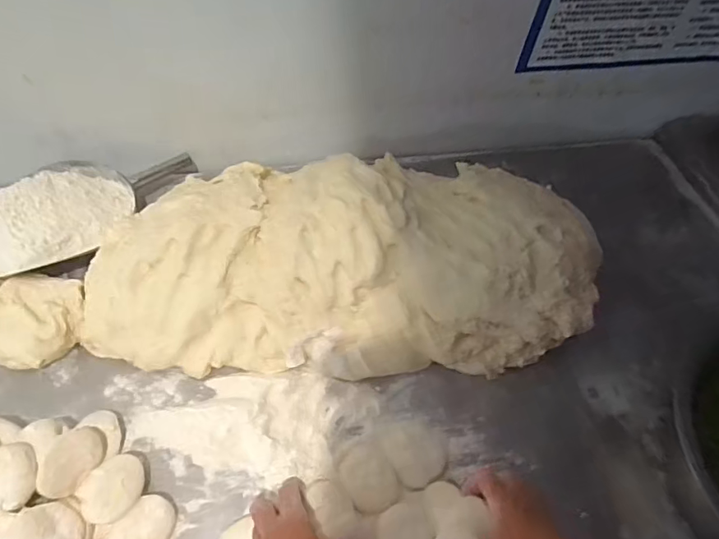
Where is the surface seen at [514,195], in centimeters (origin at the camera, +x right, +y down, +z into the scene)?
(20.2, -9.7, 62.3)

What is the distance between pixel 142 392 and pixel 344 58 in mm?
540

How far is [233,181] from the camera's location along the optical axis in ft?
2.070

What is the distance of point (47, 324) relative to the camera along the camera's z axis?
0.545 meters

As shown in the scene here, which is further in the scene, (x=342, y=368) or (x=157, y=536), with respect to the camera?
(x=342, y=368)

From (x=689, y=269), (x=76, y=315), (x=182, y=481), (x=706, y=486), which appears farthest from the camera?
(x=689, y=269)

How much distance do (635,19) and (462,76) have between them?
26.5 cm

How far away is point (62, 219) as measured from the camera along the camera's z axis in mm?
599

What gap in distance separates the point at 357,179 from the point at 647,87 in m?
0.590

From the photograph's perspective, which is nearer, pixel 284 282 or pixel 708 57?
pixel 284 282

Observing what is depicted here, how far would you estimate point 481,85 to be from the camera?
2.499ft

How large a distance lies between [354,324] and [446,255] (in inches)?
5.42

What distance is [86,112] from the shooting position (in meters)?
0.742

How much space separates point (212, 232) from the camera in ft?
1.866

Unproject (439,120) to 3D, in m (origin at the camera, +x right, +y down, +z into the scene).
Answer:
(0.132, -0.248, 0.790)

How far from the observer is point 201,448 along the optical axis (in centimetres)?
52.8

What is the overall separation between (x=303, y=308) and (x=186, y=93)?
44.8cm

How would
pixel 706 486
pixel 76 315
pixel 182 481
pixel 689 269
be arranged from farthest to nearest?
pixel 689 269
pixel 76 315
pixel 182 481
pixel 706 486

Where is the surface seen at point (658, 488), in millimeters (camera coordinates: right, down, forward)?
(341, 250, 548)

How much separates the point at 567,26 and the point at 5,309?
33.24 inches

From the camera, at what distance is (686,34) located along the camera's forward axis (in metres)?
0.761

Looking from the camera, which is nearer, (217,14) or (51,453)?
(51,453)

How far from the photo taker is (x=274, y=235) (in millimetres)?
572
